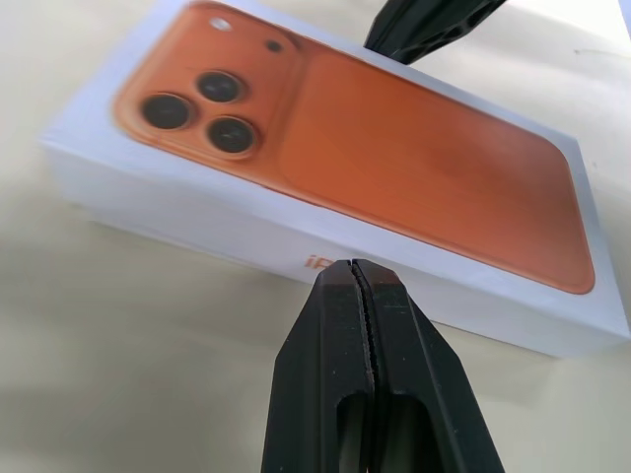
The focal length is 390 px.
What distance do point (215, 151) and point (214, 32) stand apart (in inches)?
1.95

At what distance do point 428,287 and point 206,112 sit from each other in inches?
3.11

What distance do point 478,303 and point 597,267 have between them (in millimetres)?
50

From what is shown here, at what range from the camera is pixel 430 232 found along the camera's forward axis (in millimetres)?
109

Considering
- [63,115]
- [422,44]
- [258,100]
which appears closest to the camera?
[63,115]

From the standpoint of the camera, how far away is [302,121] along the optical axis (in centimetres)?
11.7

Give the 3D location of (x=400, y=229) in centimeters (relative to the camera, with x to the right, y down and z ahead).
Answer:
(2.3, -0.2, 10.7)

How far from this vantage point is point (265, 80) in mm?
122

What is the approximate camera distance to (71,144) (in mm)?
93

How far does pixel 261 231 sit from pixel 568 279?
95 mm

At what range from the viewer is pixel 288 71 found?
0.13 m

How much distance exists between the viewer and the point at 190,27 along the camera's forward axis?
123 millimetres

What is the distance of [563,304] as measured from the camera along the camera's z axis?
0.376 feet

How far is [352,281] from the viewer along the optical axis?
79 mm

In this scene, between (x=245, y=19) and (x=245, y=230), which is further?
(x=245, y=19)

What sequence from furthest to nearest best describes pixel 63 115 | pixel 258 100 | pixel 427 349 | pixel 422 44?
pixel 422 44 > pixel 258 100 > pixel 63 115 > pixel 427 349

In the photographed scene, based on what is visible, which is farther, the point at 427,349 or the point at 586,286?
the point at 586,286

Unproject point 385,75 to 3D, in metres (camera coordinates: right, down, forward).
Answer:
(0.026, -0.059, 0.141)

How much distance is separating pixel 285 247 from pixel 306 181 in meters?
0.02

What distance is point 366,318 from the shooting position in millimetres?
70

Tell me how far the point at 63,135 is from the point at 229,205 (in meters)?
0.04

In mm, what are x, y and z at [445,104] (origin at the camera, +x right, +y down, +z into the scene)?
(48, -49, 143)

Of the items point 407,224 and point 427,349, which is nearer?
point 427,349
